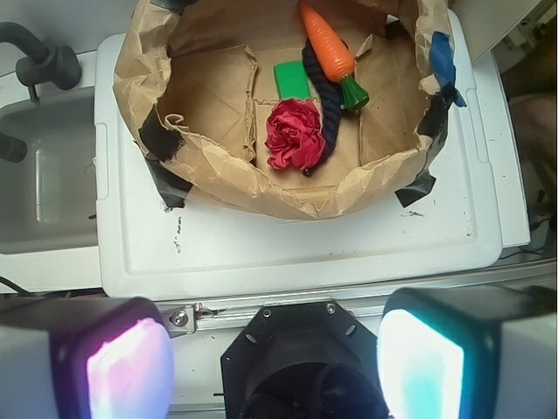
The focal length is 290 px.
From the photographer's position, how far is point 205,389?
0.296 meters

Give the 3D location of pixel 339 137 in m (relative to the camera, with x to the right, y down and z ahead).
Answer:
(0.074, -0.076, 0.285)

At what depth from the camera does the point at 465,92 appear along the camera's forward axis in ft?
0.957

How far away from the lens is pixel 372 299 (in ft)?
0.910

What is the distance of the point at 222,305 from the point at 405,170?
205 millimetres

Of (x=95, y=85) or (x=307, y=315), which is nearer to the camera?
(x=307, y=315)

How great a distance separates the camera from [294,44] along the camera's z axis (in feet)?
0.982

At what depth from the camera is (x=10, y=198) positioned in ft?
1.157

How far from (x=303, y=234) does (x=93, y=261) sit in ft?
0.739

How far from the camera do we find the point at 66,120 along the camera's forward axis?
34.8 centimetres

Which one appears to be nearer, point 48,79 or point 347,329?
point 347,329

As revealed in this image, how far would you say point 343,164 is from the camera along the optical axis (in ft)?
0.924

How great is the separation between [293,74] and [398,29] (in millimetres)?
119

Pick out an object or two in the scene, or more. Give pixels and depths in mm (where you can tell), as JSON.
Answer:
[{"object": "red paper", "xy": [296, 134], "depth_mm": 237}, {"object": "dark blue rope", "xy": [327, 97]}, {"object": "flat green block", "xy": [292, 78], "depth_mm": 281}, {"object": "brown paper-lined box", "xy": [144, 78], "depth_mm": 190}, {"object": "orange toy carrot", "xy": [327, 42], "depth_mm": 263}]

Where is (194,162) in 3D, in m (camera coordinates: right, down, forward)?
(-0.043, -0.031, 0.174)

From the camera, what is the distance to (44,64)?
0.283 meters

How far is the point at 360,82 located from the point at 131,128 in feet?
0.726

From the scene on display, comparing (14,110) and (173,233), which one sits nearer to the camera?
(173,233)
